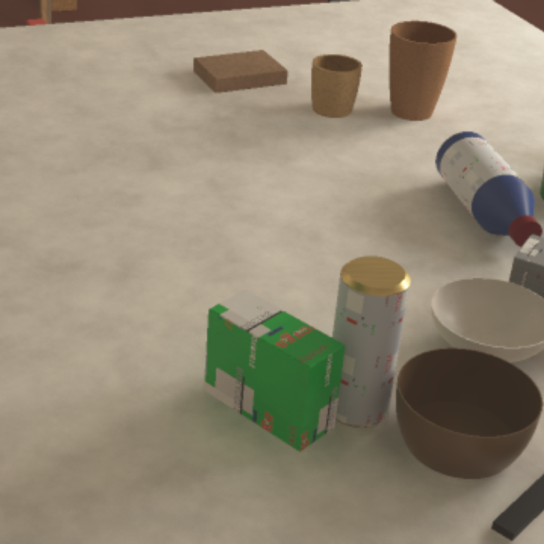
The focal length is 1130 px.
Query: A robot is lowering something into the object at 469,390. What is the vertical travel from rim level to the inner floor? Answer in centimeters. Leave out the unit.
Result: 4.7
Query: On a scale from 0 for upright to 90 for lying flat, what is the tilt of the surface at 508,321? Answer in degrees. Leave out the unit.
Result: 53
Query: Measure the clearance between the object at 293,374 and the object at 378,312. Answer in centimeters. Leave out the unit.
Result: 0.5
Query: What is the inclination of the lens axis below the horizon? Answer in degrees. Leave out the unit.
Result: 32
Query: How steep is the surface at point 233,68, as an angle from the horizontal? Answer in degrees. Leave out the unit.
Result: 1
